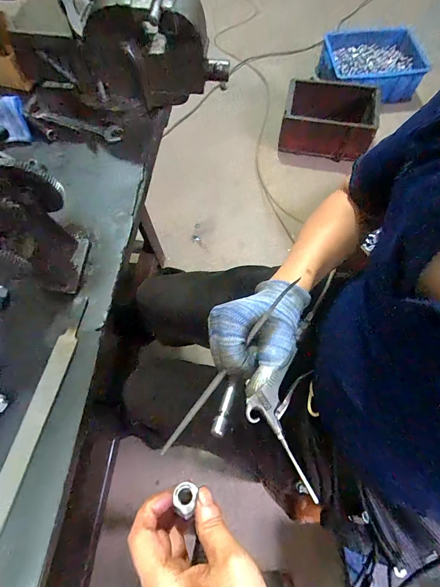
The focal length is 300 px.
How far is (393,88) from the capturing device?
132.9 centimetres

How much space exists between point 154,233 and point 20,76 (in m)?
0.563

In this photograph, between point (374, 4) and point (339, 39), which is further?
point (374, 4)

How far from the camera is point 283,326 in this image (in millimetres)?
253

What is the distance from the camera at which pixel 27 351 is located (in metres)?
0.379

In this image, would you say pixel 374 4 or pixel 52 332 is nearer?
pixel 52 332

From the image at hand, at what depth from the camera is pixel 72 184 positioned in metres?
0.478

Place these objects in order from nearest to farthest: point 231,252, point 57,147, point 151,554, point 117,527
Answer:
point 151,554 → point 57,147 → point 117,527 → point 231,252

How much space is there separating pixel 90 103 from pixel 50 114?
78 millimetres

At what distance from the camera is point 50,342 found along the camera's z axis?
1.244 feet

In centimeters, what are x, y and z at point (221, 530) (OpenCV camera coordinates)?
(0.1, 16.6, 21.1)

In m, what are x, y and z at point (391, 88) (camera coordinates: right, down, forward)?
(0.757, -0.903, 1.325)

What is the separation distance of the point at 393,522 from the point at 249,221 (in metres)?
1.010

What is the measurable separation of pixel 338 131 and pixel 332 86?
222 millimetres

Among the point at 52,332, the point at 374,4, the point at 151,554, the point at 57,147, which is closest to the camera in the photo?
the point at 151,554

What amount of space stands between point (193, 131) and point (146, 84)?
1.070 m

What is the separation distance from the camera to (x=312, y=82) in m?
1.264

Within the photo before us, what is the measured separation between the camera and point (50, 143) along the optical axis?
49.7 centimetres

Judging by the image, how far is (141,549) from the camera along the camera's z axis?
0.194 m

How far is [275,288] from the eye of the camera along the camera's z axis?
30.1 centimetres

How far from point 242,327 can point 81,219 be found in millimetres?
327

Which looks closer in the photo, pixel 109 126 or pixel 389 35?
pixel 109 126

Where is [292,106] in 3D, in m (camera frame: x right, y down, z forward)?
(0.292, -0.752, 1.207)
